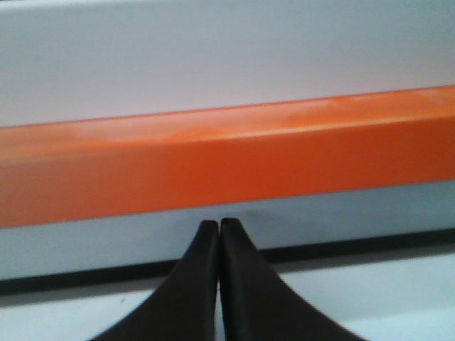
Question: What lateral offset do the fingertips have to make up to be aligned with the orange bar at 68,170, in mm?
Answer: left 43

